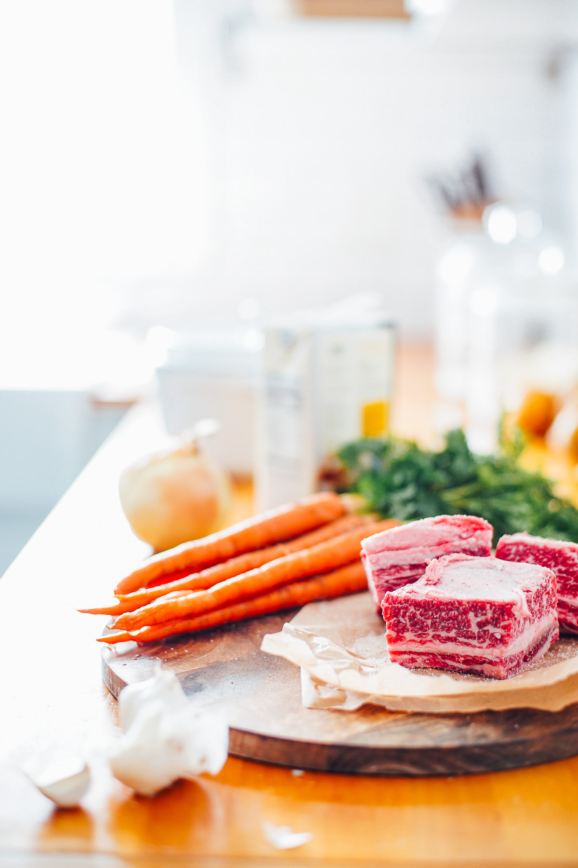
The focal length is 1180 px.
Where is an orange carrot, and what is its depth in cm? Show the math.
Location: (231, 565)
Edge pixels: (78, 609), (372, 518)
Apparent size = √((372 - 78)² + (609 - 518)²) = 308 px
Physical size ≈ 16.0 cm
Distance from the camera = focal length × physical size / apparent size = 1180 × 16.0 / 308 = 61.3 cm
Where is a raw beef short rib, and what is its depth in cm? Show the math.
Location: (473, 617)
Edge pixels: (388, 626), (555, 608)
Apparent size = √((555 - 388)² + (626 - 608)²) = 168 px
Physical size ≈ 7.5 cm
Distance from the camera = focal length × physical size / apparent size = 1180 × 7.5 / 168 = 52.7 cm
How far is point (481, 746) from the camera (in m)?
0.489
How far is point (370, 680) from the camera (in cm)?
51.7
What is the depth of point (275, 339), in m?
0.742
